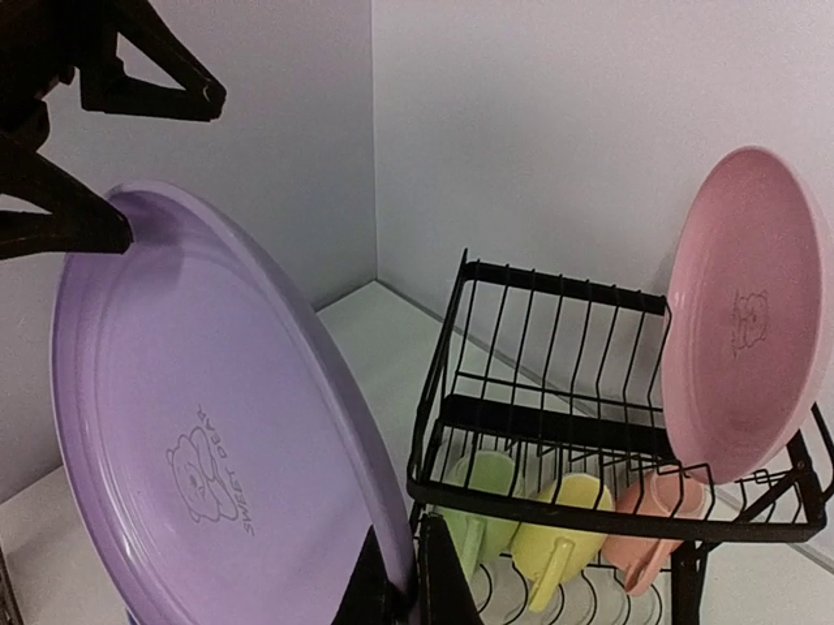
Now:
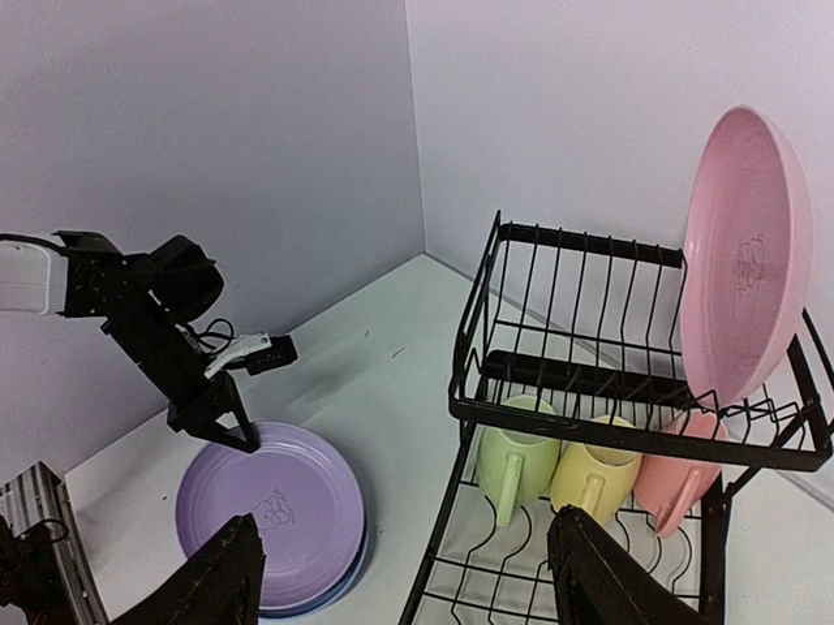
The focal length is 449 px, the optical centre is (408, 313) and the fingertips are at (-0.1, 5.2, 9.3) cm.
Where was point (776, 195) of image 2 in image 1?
[791, 252]
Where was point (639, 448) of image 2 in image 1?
[623, 531]
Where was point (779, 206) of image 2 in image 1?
[794, 264]
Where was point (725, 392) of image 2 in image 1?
[721, 467]
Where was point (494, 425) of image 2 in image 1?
[459, 507]
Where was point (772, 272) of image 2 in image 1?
[778, 336]
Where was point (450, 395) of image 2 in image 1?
[408, 475]
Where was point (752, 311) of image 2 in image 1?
[749, 373]
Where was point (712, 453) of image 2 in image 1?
[703, 534]
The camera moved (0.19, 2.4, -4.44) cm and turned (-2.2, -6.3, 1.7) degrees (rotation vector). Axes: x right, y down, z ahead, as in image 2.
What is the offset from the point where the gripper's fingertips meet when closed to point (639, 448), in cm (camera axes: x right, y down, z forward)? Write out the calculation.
Same point in image 1: (623, 531)
Lens distortion: too large to triangulate
Depth by eye ≈ 23.1 cm
Right of the camera ≈ 13.5 cm
Down from the camera ≈ 7.9 cm
Offset = (right, down, depth) − fingertips = (13.5, 7.9, 23.1) − (-0.1, 5.2, 9.3) = (13.6, 2.7, 13.8) cm
Between the fingers? no
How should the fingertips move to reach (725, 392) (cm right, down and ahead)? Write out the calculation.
Same point in image 1: (721, 467)
Lens distortion: too large to triangulate
Depth by eye ≈ 22.7 cm
Right of the camera ≈ 19.6 cm
Down from the camera ≈ 4.9 cm
Offset = (right, down, depth) − fingertips = (19.6, 4.9, 22.7) − (-0.1, 5.2, 9.3) = (19.7, -0.3, 13.4) cm
Between the fingers? no
